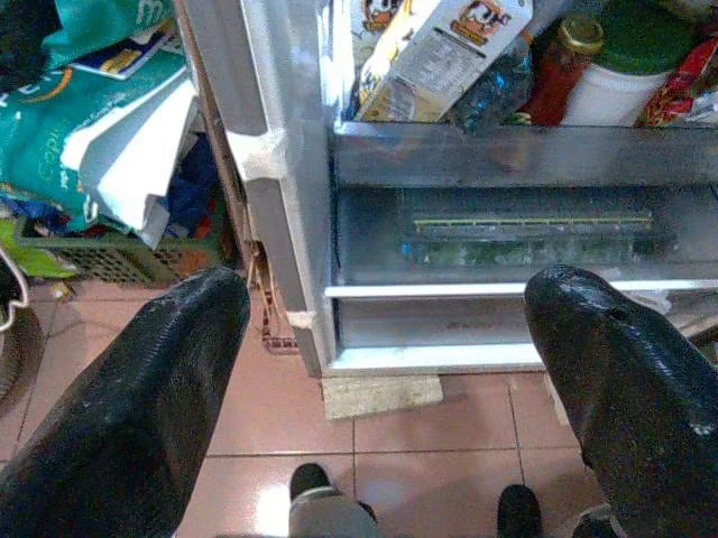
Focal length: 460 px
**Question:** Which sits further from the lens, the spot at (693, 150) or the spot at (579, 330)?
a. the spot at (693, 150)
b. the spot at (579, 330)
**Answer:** a

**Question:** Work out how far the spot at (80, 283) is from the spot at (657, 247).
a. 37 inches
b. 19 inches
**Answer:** a

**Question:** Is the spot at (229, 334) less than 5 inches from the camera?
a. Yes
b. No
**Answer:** a

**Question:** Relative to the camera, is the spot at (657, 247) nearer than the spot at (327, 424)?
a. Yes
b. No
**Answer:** a

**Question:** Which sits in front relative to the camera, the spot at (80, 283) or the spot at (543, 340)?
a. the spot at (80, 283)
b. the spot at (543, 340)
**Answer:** b

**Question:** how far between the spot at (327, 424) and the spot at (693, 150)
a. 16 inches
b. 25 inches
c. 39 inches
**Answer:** b

